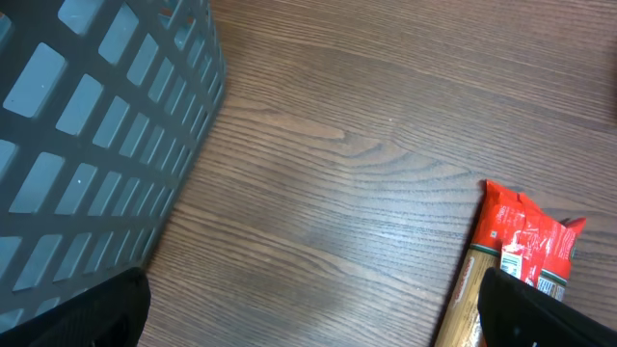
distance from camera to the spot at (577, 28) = 34.3 cm.
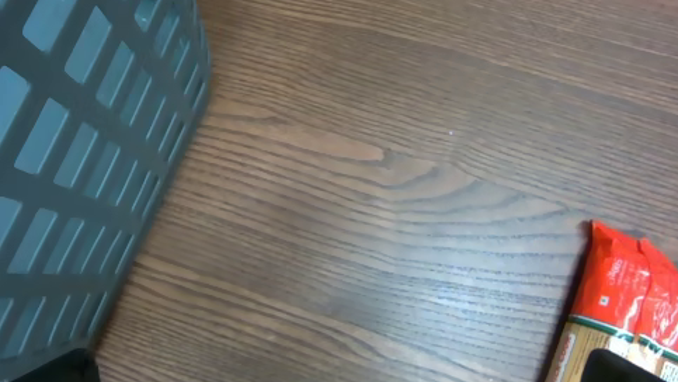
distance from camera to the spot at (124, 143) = 21.4 cm.
